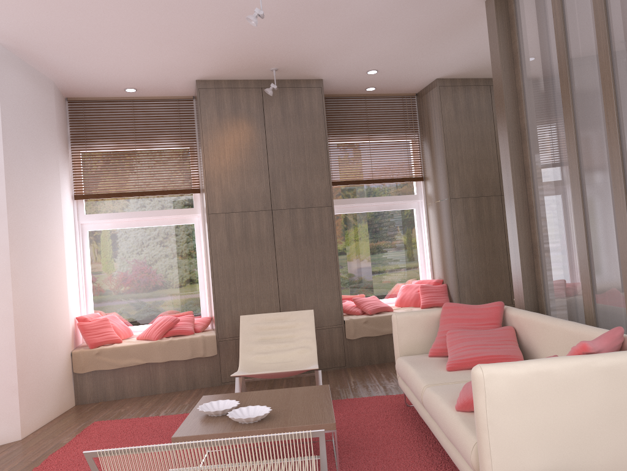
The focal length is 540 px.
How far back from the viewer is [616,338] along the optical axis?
2448 millimetres

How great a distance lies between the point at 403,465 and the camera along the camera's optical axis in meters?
3.11

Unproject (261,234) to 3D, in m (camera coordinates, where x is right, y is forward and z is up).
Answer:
(-0.57, 5.87, 0.01)

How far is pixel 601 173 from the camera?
3.12 meters

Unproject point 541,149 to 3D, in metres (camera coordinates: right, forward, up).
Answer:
(1.67, 3.97, 0.62)

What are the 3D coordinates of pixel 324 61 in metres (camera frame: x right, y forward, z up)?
(0.12, 5.57, 1.79)

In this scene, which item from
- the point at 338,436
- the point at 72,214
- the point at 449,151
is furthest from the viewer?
the point at 449,151

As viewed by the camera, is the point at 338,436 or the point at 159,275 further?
the point at 159,275

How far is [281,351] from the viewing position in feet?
16.1

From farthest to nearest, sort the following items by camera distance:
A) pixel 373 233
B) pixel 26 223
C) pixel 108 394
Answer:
pixel 373 233, pixel 108 394, pixel 26 223

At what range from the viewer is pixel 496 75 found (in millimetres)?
4412

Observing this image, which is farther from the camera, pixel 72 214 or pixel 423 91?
pixel 423 91

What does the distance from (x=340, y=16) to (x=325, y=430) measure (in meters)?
3.35

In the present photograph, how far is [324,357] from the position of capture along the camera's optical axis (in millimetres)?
5950

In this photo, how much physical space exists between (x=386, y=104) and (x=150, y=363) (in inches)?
165

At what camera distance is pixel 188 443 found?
153cm

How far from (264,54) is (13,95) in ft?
7.41

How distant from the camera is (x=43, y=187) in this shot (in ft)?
16.6

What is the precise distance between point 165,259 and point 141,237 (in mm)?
370

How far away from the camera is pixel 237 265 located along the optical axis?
5.79 meters

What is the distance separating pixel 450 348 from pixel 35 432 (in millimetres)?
3443

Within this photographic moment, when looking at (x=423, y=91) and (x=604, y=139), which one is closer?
(x=604, y=139)

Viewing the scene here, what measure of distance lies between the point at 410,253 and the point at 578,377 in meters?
4.89
